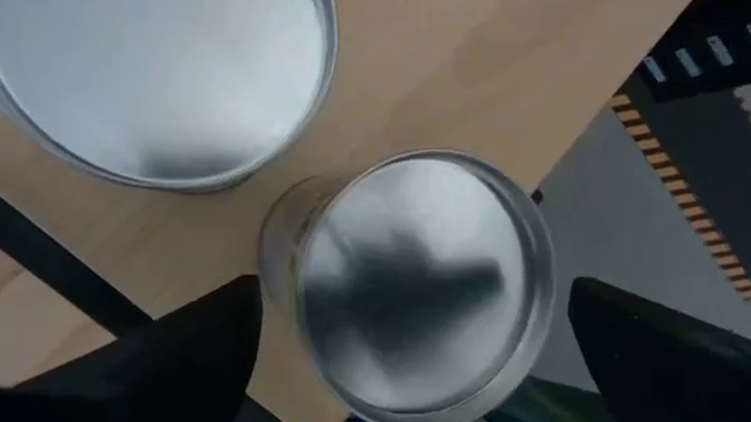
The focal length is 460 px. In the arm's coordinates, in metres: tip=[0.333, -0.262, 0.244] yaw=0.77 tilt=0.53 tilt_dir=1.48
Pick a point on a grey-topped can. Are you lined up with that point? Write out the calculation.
Grey-topped can: pixel (154, 61)
Going straight down, the gripper lands at: (311, 261)
Offset right in the picture ≈ -0.057 m
Offset up in the picture ≈ 0.053 m
Picture right, in the arm's axes = (cos(yaw), sin(yaw)) = (cos(0.77), sin(0.77)) = (0.718, 0.696)
Picture up, in the arm's axes = (-sin(yaw), cos(yaw)) = (-0.696, 0.718)
Move = offset right × picture right + offset up × picture up = -0.057 × (0.718, 0.696) + 0.053 × (-0.696, 0.718) = (-0.078, -0.002) m
Target = tip + move = (0.333, -0.262) + (-0.078, -0.002) = (0.255, -0.264) m
Length of the move = √((-0.078)² + (-0.002)²) = 0.078 m
Lined up (within 0.02 m)? 0.078 ≥ 0.02, so no
